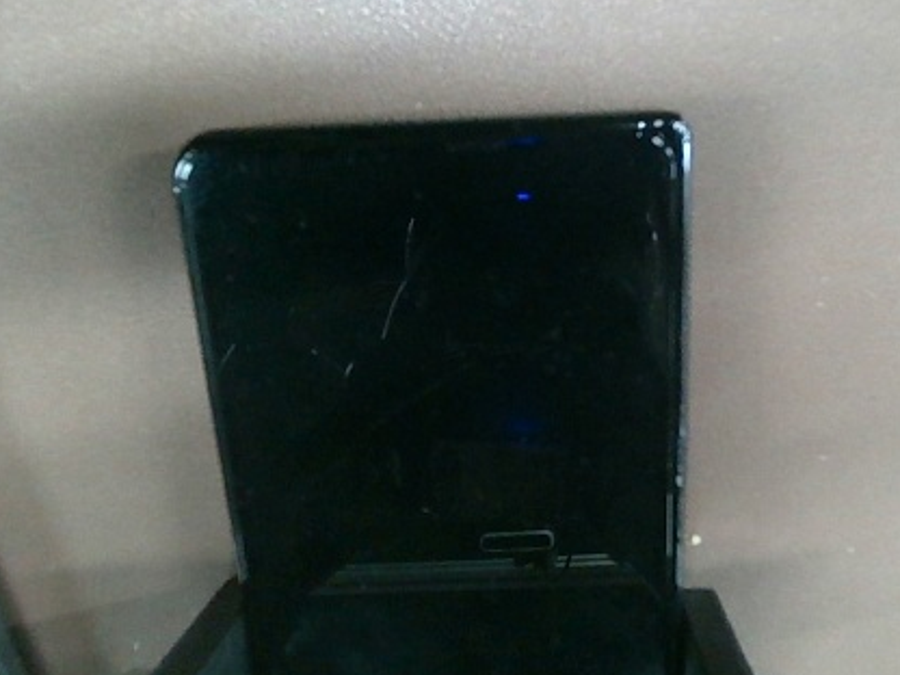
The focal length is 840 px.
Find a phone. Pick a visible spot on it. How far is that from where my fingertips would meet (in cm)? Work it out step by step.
Where the fingertips would meet: pixel (478, 617), depth ≈ 16.4 cm
Phone: pixel (444, 303), depth ≈ 11.6 cm
Forward = object depth − fingertip depth = 11.6 − 16.4 = -4.8 cm
Right of the fingertips ≈ -0.1 cm
Down from the fingertips ≈ -6.1 cm
Total distance = √(forward² + right² + down²) = √((-4.8)² + (-0.1)² + (-6.1)²) = 7.8 cm
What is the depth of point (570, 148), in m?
0.111
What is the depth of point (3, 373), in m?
0.131
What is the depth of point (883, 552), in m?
0.156
